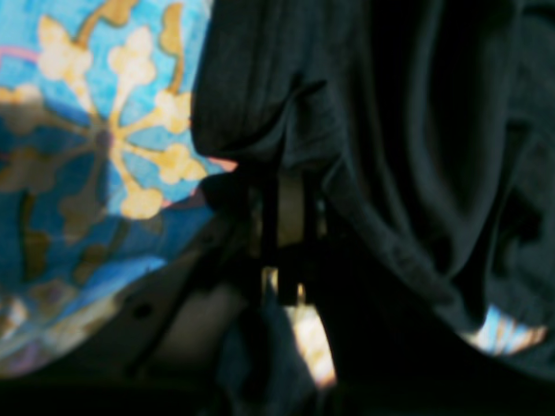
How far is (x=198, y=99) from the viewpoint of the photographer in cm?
10.0

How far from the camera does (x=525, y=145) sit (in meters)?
0.153

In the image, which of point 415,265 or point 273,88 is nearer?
point 273,88

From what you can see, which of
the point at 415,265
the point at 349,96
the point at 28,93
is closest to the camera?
the point at 28,93

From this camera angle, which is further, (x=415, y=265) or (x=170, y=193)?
(x=415, y=265)

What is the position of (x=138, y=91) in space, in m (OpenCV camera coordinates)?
(-0.041, -0.035, 0.094)

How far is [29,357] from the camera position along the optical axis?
0.100 m

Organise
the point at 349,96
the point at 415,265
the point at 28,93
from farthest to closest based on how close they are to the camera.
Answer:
the point at 415,265 → the point at 349,96 → the point at 28,93

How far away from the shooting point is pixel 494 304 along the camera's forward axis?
0.165 metres

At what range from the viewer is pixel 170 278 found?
0.071 m

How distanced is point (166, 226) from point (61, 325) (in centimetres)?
4.5

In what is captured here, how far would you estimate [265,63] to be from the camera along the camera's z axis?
3.87 inches

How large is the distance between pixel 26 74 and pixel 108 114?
0.069 ft

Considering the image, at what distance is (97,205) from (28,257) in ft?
0.080

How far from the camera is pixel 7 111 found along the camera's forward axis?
85mm

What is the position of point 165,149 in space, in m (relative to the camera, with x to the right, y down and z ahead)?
(-0.035, -0.019, 0.100)

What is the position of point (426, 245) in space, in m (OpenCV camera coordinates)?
(0.070, 0.017, 0.145)

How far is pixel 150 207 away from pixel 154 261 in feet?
0.060

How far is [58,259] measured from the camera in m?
0.097

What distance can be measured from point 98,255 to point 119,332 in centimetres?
5.1

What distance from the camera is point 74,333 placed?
10.3 cm

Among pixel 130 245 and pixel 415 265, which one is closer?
pixel 130 245
